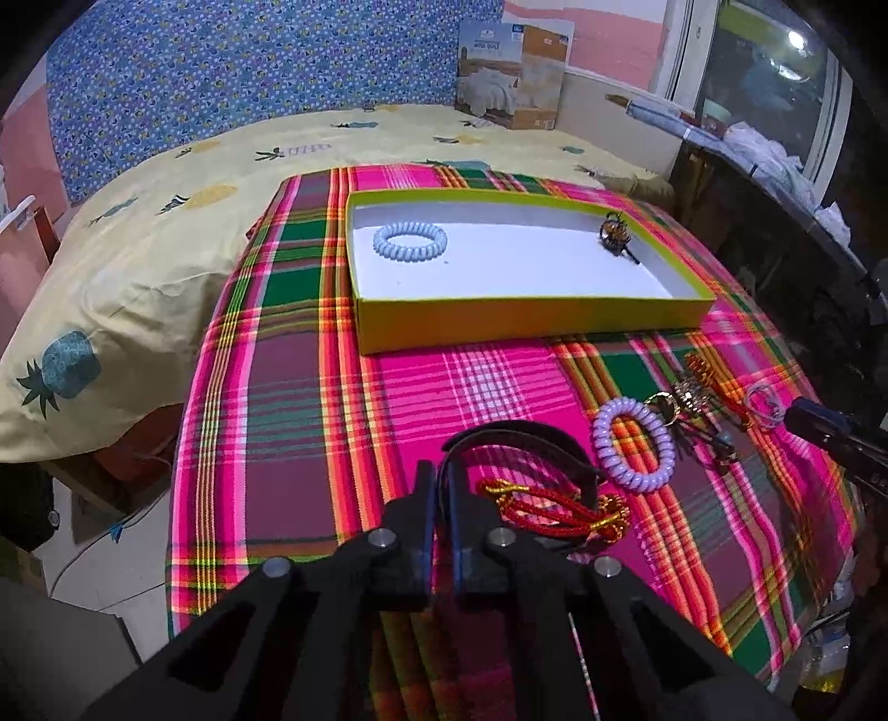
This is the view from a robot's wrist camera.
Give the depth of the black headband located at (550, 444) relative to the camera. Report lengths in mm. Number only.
132

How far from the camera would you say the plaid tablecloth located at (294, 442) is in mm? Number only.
136

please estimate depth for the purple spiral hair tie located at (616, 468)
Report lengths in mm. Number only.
138

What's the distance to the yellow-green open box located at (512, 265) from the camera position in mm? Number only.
238

